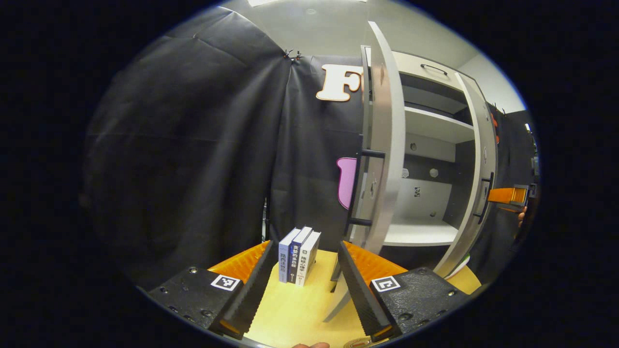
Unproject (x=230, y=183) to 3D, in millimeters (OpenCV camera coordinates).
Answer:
(-264, 28, 471)

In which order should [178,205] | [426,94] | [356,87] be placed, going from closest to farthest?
[178,205] → [426,94] → [356,87]

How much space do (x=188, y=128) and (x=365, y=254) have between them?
50.4 centimetres

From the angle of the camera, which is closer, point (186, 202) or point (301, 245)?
point (186, 202)

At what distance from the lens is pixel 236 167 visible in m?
0.488

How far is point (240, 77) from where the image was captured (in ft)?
1.385

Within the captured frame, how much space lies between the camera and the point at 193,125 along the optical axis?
0.332m

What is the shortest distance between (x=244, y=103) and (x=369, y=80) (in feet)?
1.411

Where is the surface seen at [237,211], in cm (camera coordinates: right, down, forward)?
(-26.3, 14.7, 51.0)

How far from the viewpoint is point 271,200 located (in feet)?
2.359

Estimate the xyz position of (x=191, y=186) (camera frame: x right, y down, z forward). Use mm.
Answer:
(-340, 34, 354)

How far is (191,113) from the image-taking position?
31.3 centimetres

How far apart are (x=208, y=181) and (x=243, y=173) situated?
154mm

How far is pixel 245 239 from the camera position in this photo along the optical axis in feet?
1.800

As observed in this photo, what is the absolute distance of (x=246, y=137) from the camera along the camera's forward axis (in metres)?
0.512

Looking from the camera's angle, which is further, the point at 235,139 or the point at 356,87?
the point at 356,87

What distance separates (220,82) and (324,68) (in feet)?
1.960

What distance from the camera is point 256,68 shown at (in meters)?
0.477

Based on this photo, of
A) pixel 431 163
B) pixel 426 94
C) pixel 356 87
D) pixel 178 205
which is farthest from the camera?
pixel 356 87

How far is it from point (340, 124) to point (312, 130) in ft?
0.462

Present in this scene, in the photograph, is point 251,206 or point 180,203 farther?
point 251,206

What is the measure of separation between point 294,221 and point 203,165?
0.555 meters

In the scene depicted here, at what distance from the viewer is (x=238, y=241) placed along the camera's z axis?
20.28 inches
